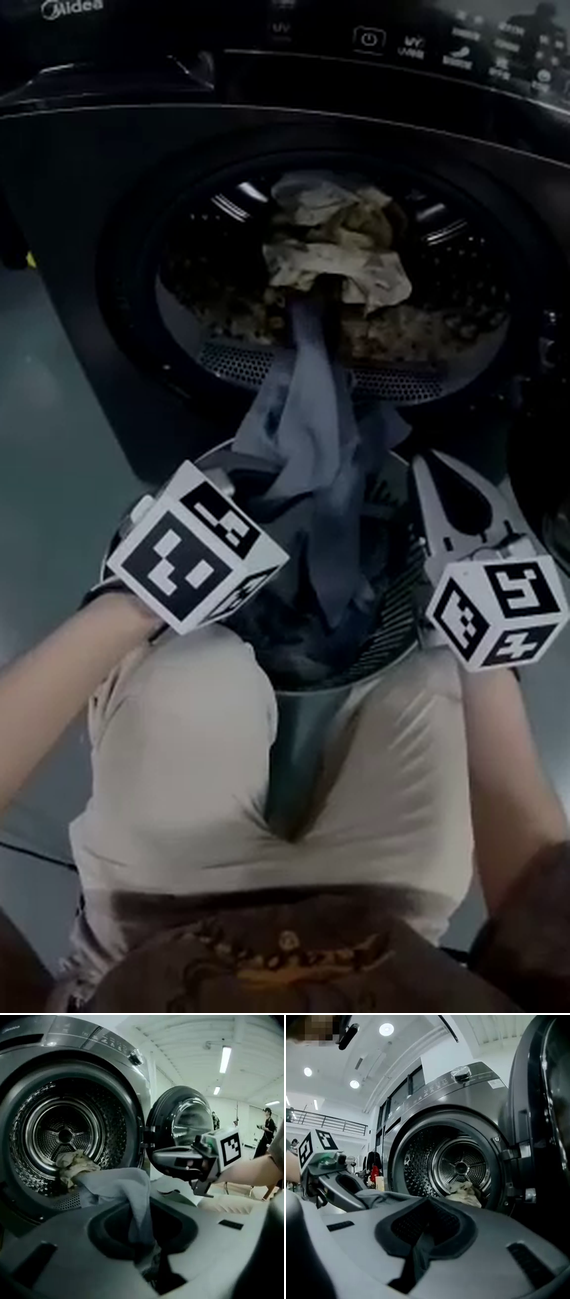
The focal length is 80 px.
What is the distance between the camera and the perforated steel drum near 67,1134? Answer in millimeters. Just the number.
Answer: 442
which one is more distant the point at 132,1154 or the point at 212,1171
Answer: point at 132,1154
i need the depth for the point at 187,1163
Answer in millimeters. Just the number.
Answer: 159
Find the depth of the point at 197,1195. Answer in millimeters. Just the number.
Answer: 180
